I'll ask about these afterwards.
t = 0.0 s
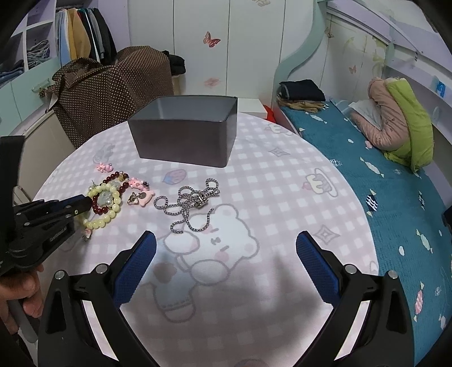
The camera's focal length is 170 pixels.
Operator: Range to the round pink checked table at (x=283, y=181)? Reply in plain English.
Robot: The z-distance from the camera to the round pink checked table at (x=283, y=181) is 216 mm.
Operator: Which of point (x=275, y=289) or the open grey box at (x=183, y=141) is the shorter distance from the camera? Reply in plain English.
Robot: Point (x=275, y=289) and the open grey box at (x=183, y=141) differ in depth, and the closer of them is point (x=275, y=289).
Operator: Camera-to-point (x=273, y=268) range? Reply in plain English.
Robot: Judging by eye, point (x=273, y=268) is 140 mm from the camera.
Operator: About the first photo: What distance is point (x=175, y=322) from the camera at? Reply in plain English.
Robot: The distance between the camera and point (x=175, y=322) comes out to 106 mm.
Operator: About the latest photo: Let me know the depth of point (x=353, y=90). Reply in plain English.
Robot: The distance between the camera and point (x=353, y=90) comes out to 1112 mm.
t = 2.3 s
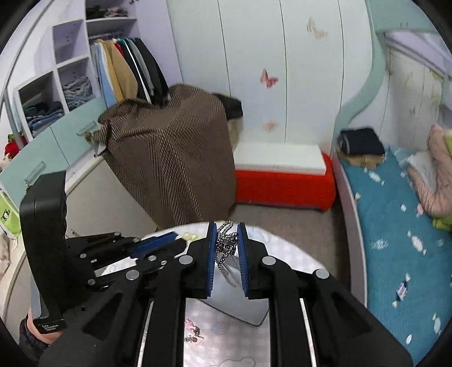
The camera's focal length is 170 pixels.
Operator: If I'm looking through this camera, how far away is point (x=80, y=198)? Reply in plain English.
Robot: The range from the camera to point (x=80, y=198) is 612 mm.
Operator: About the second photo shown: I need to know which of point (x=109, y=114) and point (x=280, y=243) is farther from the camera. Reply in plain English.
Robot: Comparing point (x=280, y=243) and point (x=109, y=114), the more distant object is point (x=109, y=114).
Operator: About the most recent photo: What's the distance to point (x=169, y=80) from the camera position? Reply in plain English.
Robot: The distance from the camera to point (x=169, y=80) is 1081 mm.
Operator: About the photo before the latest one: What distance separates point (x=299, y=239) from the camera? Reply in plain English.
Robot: From where the picture was taken, point (x=299, y=239) is about 103 mm away.
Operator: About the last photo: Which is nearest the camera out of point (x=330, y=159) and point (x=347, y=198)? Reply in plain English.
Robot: When point (x=330, y=159) and point (x=347, y=198) are compared by distance to the camera, the closer is point (x=347, y=198).
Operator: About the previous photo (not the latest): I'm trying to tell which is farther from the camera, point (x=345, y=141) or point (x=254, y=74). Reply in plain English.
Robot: Seen from the camera, of point (x=345, y=141) and point (x=254, y=74) the further one is point (x=254, y=74).
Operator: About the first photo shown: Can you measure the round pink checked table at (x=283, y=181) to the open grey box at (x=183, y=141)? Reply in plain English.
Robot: In the real scene, the round pink checked table at (x=283, y=181) and the open grey box at (x=183, y=141) are separated by 136 mm, point to point.
